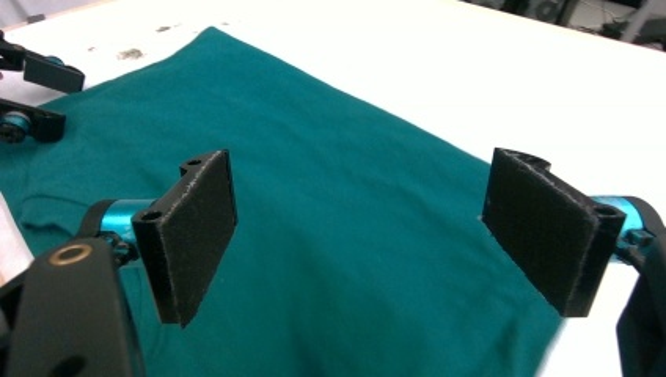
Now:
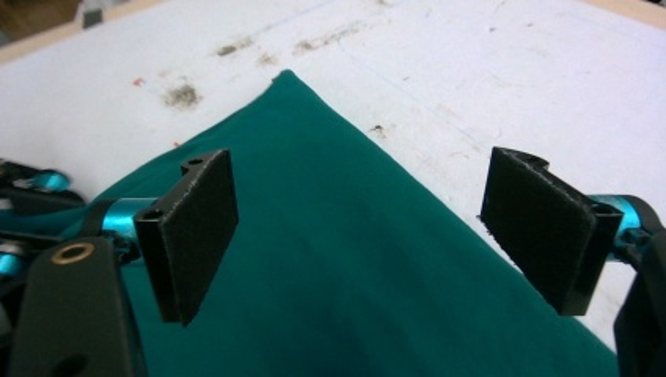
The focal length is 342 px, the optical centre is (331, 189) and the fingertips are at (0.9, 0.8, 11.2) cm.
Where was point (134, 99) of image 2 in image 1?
[92, 59]
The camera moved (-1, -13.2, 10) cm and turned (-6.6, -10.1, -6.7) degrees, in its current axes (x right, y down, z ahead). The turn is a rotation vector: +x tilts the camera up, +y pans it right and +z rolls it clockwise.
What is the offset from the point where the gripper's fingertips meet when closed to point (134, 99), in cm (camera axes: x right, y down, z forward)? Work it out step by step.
In image 1: (92, 59)
Lens distortion: small
Corrected for the turn = (92, 59) rotated by (6.6, 10.1, 6.7) degrees = (180, 4)
Shift in y = 4 − 99 = -95 px
Pixels from centre = 4 − 189 = -185 px
Depth = (focal length × move down − pixels from centre × move ahead) ÷ shift = (342 × (-13.2) − (-185) × 10) ÷ (-95) = (-4514.4 − (-1850)) ÷ (-95) = -2664.4 ÷ (-95) = 28.0 cm
Right of the camera ≈ -16.3 cm
Down from the camera ≈ -7.4 cm
Offset = (right, down, depth) − fingertips = (-16.3, -7.4, 28.0) − (0.9, 0.8, 11.2) = (-17.2, -8.2, 16.8) cm
Between the fingers? no
